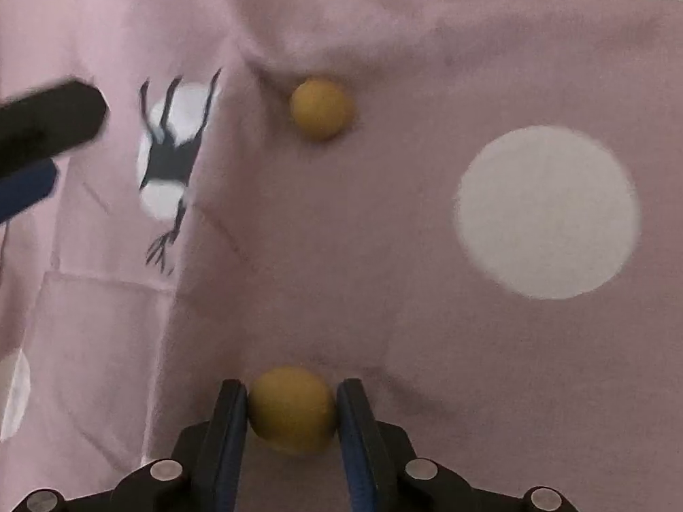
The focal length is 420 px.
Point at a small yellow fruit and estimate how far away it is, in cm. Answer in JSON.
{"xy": [292, 404], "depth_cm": 10.8}
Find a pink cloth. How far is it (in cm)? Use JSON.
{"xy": [594, 303], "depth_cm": 10.3}
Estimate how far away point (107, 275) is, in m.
0.205
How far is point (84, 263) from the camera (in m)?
0.217
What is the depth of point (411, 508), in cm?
7.0
